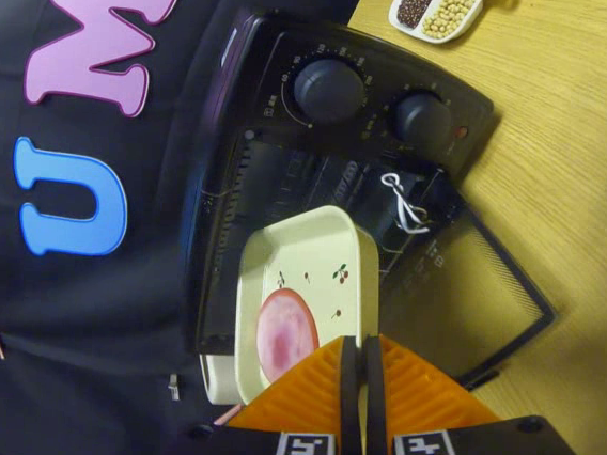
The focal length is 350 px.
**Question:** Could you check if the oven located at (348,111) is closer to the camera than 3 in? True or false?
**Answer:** False

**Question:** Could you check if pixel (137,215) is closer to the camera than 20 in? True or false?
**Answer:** False

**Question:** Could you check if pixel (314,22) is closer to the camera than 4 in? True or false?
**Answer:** False

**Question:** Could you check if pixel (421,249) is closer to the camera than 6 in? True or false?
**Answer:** False

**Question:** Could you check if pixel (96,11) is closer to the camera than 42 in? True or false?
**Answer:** True

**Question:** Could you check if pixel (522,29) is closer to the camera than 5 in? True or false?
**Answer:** False

